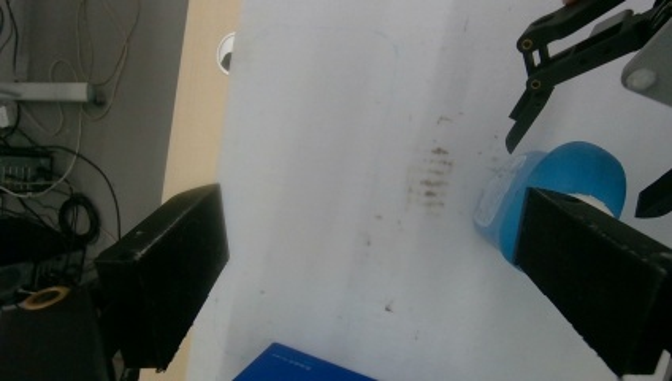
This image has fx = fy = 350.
The camera is separated from pixel <232, 256> by 43.3 cm.
The camera is separated from the bottle at <571, 170> by 19.0 cm.
Pixel <447, 229> sits 36.0 cm from the camera.
Between pixel <111, 37> and the bottle at <571, 170>, the distance is 160.2 cm.
